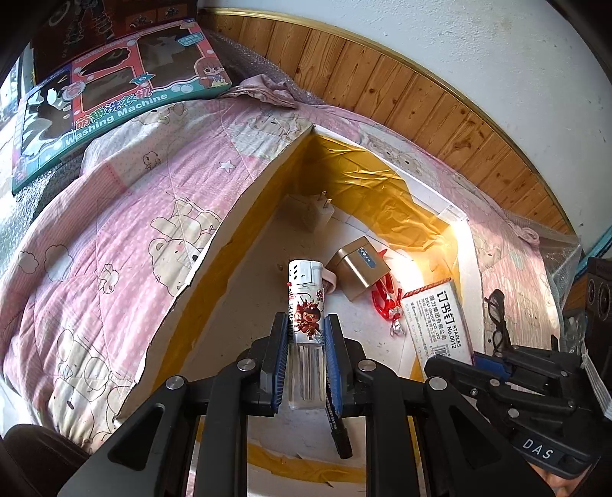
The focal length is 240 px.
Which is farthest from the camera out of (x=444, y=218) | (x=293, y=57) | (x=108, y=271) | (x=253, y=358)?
(x=293, y=57)

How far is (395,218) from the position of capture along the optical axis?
29.6 cm

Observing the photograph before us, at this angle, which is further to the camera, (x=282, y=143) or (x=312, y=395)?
(x=282, y=143)

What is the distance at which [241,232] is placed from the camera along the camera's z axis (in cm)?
19.7

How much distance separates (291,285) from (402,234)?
0.782 ft

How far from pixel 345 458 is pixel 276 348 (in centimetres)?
20.0

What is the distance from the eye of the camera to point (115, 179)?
23.6 cm

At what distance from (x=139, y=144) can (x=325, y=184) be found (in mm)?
284

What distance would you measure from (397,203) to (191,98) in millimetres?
404

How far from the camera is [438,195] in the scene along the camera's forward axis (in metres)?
0.24

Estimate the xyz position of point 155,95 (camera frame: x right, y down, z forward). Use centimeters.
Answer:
(-26.9, -29.5, 28.0)

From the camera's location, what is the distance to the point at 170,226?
25.2 cm

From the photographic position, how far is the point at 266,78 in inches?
17.81

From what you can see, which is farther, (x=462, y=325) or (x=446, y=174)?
(x=446, y=174)

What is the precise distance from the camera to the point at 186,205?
0.27 meters

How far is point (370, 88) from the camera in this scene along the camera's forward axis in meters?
0.47

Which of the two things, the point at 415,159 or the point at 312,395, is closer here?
the point at 312,395

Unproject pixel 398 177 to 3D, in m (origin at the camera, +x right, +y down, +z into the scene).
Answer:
(0.108, -0.094, 0.247)

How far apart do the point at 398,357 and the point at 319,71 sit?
25.23 inches

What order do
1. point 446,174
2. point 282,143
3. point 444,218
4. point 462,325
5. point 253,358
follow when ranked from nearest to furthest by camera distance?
point 253,358 → point 462,325 → point 444,218 → point 282,143 → point 446,174

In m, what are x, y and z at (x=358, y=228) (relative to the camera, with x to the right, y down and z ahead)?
(0.076, -0.044, 0.329)

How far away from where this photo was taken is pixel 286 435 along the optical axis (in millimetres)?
180

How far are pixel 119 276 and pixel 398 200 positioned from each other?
0.34 m
